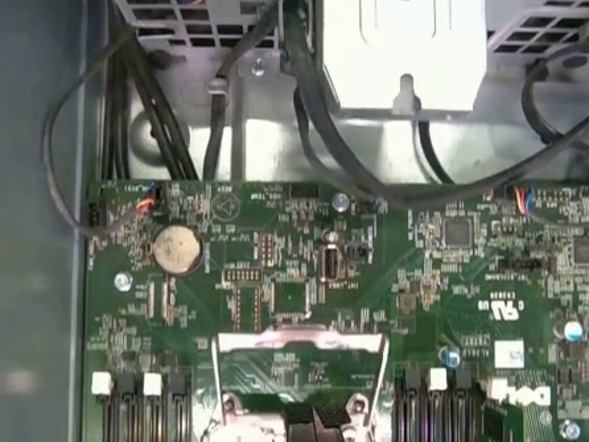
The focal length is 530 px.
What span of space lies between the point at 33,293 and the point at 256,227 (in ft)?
0.303

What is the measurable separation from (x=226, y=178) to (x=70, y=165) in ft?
0.224

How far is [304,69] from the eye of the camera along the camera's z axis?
162mm

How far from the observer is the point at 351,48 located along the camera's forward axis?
0.152 metres

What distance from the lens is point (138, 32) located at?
0.731ft

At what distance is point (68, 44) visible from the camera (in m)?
0.208

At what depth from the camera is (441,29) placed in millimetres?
154

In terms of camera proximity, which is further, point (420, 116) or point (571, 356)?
point (571, 356)

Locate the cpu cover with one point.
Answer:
(303, 339)

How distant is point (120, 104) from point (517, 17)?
0.577 ft

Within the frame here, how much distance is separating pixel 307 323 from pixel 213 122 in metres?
0.103

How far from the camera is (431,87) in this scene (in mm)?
153

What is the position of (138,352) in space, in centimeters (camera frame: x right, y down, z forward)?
(-6.7, 5.7, 22.3)

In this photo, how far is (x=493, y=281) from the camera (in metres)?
0.232

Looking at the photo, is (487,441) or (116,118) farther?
(116,118)

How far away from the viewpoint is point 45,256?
0.191 m

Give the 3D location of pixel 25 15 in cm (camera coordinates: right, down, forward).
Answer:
(-9.0, -6.9, 17.2)

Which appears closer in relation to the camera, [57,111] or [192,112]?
[57,111]
